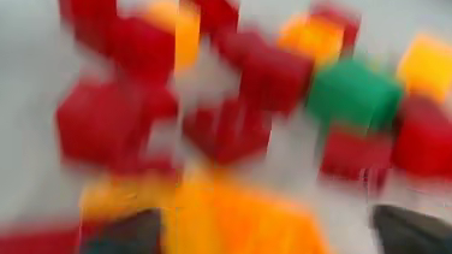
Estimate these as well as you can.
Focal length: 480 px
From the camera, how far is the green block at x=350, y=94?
Around 0.237 metres.
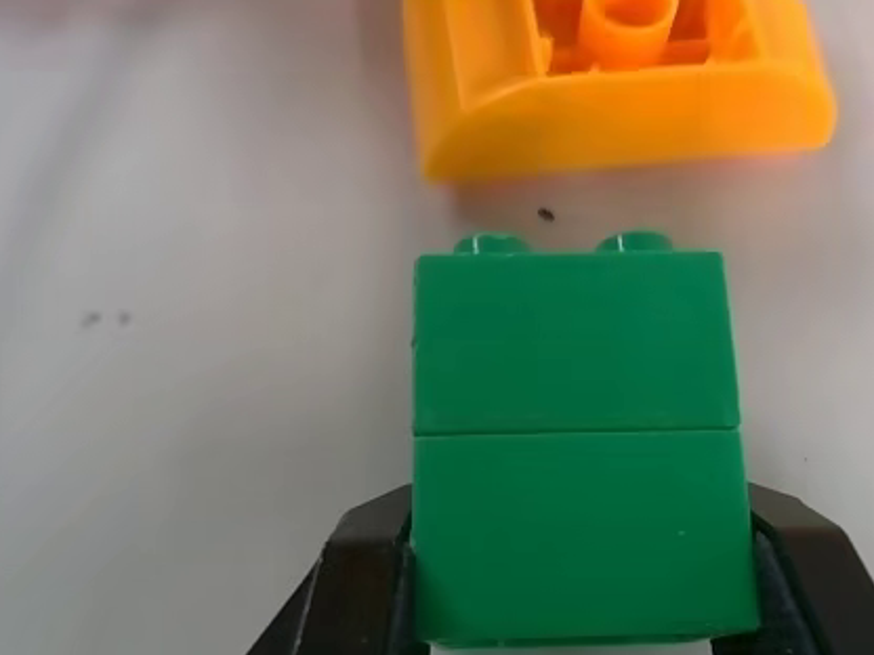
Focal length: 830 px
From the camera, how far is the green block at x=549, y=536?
Around 0.078 metres.
